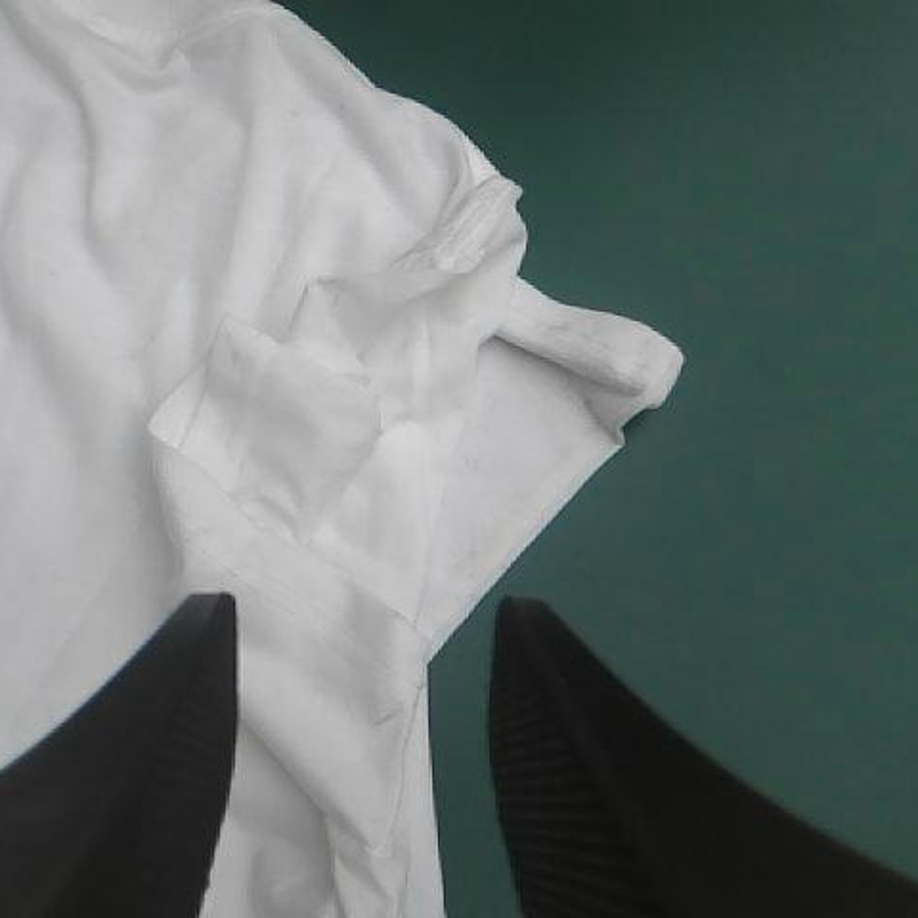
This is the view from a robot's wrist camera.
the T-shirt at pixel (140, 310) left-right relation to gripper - Left.
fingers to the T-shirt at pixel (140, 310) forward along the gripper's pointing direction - 241 mm.
